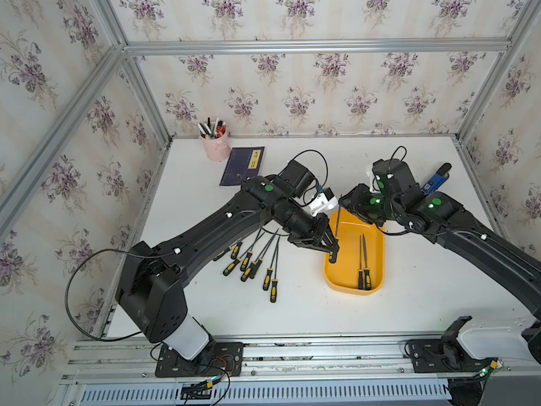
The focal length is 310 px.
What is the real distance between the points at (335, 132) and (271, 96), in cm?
30.1
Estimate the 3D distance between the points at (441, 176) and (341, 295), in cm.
53.0
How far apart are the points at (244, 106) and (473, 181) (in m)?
0.880
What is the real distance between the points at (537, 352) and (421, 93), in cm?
87.7
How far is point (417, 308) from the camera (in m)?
0.832
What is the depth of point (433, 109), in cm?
119.2
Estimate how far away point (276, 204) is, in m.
0.566
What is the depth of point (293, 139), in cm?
124.6
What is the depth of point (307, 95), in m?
1.144
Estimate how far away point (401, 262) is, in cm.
89.5
